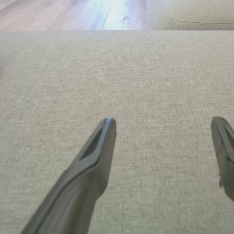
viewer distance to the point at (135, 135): 0.185 meters.
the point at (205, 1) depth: 0.558 meters.
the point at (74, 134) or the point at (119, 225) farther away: The point at (74, 134).
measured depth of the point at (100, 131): 0.095 meters.
